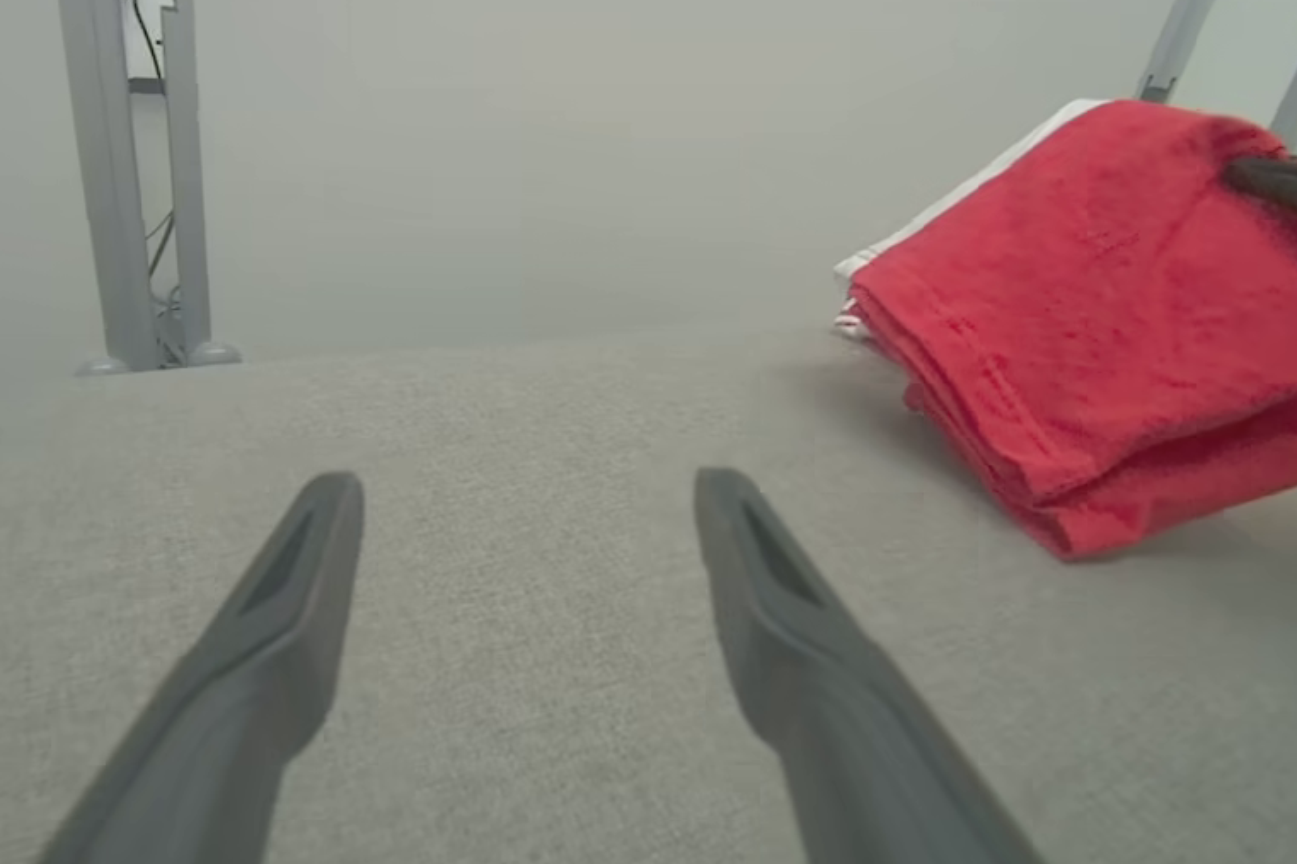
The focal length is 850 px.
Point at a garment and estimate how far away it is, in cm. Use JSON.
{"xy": [1166, 343], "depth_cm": 28.4}
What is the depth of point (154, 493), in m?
0.258
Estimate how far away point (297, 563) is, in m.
0.087
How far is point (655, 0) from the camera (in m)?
0.638
